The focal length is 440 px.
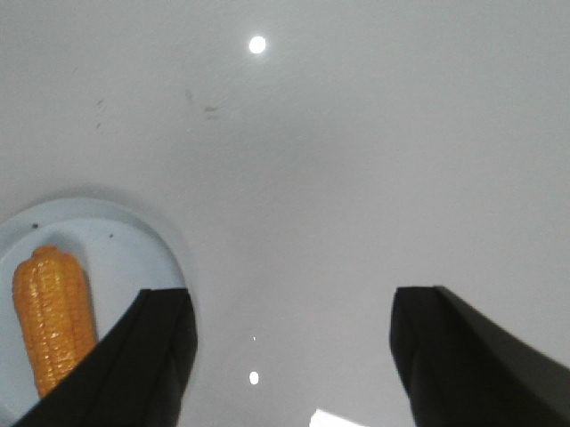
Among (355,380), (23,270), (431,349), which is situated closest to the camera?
(431,349)

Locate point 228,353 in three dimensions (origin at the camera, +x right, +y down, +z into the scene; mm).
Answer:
(-42, 117, 342)

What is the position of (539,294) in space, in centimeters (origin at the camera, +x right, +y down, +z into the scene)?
(20.2, 7.2, 34.8)

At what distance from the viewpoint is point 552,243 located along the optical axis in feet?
1.16

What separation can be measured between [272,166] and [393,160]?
0.10 m

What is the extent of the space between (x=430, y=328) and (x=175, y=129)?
12.28 inches

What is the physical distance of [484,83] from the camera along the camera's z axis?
14.70 inches

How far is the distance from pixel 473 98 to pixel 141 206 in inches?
11.45

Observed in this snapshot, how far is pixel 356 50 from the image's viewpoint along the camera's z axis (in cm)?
37.7

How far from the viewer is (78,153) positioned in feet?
1.20

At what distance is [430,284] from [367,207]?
0.255 ft

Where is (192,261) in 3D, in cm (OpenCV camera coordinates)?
(-7.2, 4.7, 35.2)

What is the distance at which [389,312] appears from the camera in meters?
0.35

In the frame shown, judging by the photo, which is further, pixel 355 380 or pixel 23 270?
pixel 355 380

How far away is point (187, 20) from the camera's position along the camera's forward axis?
381 mm

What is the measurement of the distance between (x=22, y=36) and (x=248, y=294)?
0.29m

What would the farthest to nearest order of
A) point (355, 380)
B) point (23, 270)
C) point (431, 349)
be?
1. point (355, 380)
2. point (23, 270)
3. point (431, 349)

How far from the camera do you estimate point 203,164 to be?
0.36m

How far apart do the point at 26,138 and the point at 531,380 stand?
39.8 cm

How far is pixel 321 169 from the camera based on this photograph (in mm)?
363

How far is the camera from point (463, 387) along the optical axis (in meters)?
0.08

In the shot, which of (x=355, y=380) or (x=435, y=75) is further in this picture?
(x=435, y=75)
